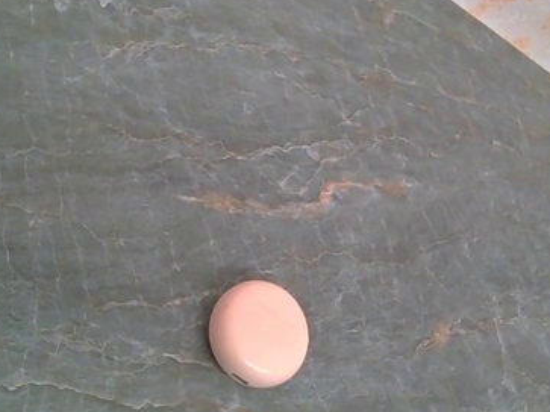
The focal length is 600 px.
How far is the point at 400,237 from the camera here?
381mm

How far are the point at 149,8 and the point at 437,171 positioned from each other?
0.752 feet

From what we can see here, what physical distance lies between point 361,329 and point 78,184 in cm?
16.9

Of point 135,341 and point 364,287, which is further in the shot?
point 364,287

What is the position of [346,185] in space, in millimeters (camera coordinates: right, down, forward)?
(44, -12, 370)

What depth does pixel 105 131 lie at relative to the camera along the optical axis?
11.25 inches

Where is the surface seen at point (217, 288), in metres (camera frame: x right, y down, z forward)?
(-0.028, 0.040, 0.287)

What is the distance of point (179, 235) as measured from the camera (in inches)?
11.26

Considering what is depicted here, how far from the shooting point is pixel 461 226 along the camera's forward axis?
42.5 centimetres

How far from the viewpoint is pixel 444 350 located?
1.189ft

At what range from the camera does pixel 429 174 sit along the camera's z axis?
1.402ft

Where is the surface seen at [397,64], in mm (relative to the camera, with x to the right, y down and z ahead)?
(95, -109, 462)

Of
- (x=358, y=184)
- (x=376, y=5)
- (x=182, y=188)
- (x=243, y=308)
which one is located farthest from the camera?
(x=376, y=5)

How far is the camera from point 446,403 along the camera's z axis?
0.345 m

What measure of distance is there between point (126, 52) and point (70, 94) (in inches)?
1.76

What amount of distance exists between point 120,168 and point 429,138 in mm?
252

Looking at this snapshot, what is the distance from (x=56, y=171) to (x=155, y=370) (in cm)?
9.7

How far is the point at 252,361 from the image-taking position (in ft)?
0.850

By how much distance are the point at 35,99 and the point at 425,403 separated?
260mm

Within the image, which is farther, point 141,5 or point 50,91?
point 141,5

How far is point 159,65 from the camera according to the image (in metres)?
0.322

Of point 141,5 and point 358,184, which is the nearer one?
point 141,5

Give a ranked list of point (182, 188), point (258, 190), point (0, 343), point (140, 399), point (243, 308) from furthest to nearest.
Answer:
point (258, 190), point (182, 188), point (243, 308), point (140, 399), point (0, 343)
